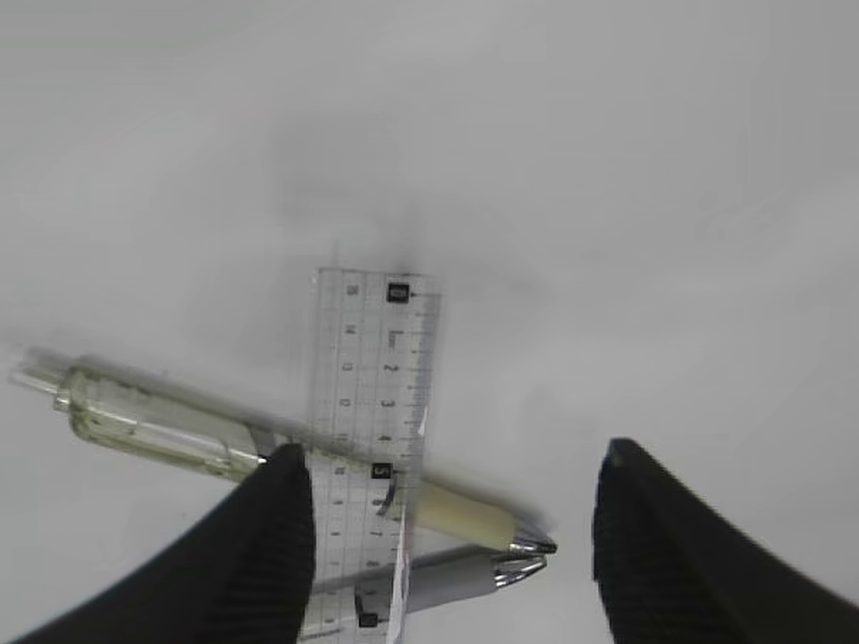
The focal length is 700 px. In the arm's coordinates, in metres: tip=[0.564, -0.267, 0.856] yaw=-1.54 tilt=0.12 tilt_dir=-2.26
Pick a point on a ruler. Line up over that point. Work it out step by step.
Ruler: at (375, 317)
Spot straight below the gripper: (428, 309)
Offset right in the picture ~ -0.013 m
Offset up in the picture ~ -0.002 m
Picture right, in the arm's axes = (cos(yaw), sin(yaw)) = (cos(-1.54), sin(-1.54)) = (0.031, -1.000)
Picture up, in the arm's axes = (-sin(yaw), cos(yaw)) = (1.000, 0.031)
Move = offset right * picture right + offset up * picture up = -0.013 * (0.031, -1.000) + (-0.002) * (1.000, 0.031) = (-0.002, 0.013) m
Target = tip + move = (0.564, -0.267) + (-0.002, 0.013) = (0.562, -0.254) m
Distance to move = sqrt((-0.002)**2 + 0.013**2) = 0.013 m
Lined up before moving (within 0.02 m)? 0.013 < 0.02, so yes
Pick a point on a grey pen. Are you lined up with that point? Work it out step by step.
Grey pen: at (346, 604)
Spot straight below the gripper: (428, 309)
Offset right in the picture ~ -0.025 m
Offset up in the picture ~ -0.087 m
Picture right, in the arm's axes = (cos(yaw), sin(yaw)) = (cos(-1.54), sin(-1.54)) = (0.031, -1.000)
Picture up, in the arm's axes = (-sin(yaw), cos(yaw)) = (1.000, 0.031)
Move = offset right * picture right + offset up * picture up = -0.025 * (0.031, -1.000) + (-0.087) * (1.000, 0.031) = (-0.088, 0.022) m
Target = tip + move = (0.564, -0.267) + (-0.088, 0.022) = (0.476, -0.245) m
Distance to move = sqrt((-0.088)**2 + 0.022**2) = 0.091 m
Lined up (within 0.02 m)? 0.091 >= 0.02, so no
